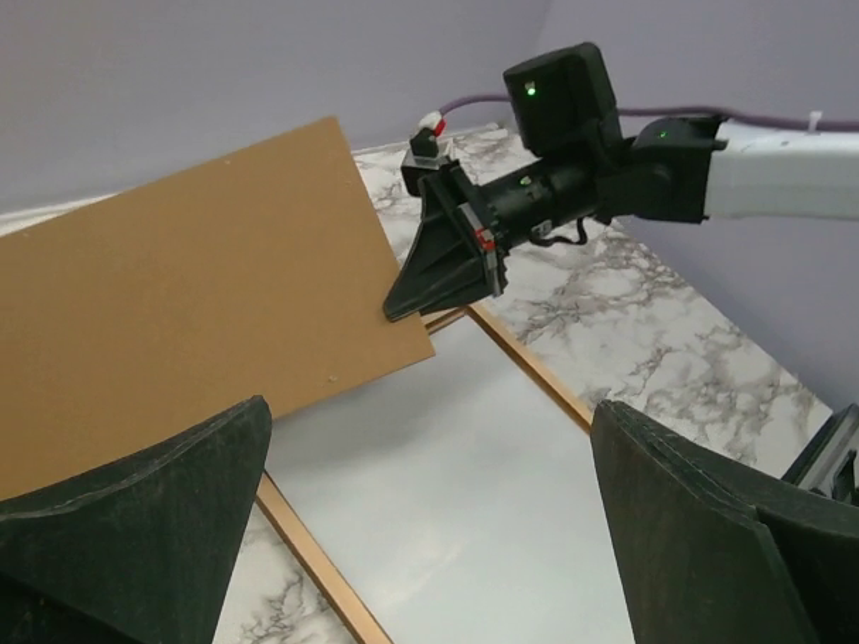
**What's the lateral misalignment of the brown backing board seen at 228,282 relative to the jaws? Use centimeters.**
16.5 to the left

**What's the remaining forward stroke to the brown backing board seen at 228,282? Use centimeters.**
22.3

